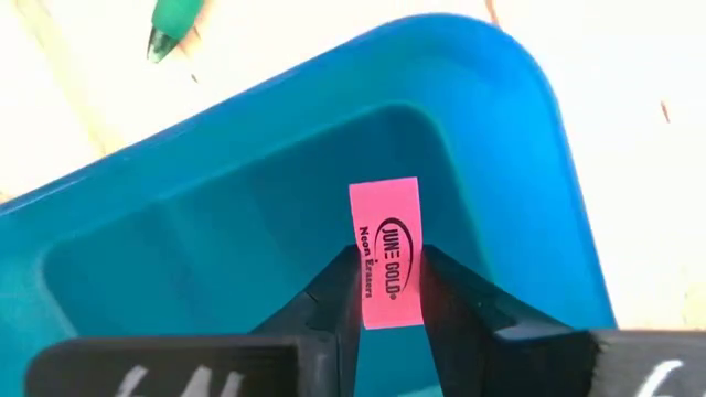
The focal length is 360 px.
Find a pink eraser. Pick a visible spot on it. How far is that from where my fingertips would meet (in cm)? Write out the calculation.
Where the fingertips would meet: pixel (394, 259), depth ≈ 10.9 cm
Pink eraser: pixel (386, 211), depth ≈ 9.6 cm
Forward = object depth - fingertip depth = 9.6 - 10.9 = -1.3 cm
Right of the fingertips ≈ -0.3 cm
Down from the fingertips ≈ -1.5 cm
Distance = √(forward² + right² + down²) = √((-1.3)² + (-0.3)² + (-1.5)²) = 2.0 cm
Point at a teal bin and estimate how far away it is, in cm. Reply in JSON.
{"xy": [172, 240], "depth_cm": 13.5}
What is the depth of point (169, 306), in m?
0.14
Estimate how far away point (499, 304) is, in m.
0.07
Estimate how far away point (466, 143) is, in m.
0.11
